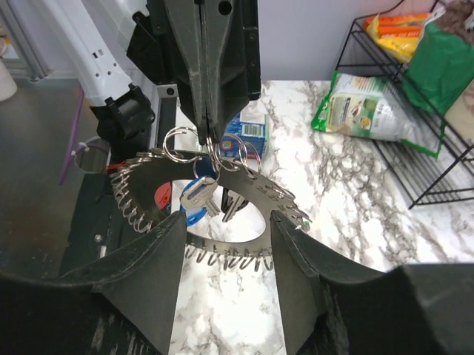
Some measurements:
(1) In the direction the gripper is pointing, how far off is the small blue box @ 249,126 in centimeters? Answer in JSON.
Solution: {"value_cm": 36}
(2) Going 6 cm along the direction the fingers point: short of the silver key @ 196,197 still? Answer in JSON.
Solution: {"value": false}
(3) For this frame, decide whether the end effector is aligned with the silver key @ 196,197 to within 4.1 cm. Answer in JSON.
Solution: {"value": true}
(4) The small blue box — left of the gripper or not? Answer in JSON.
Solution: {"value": false}
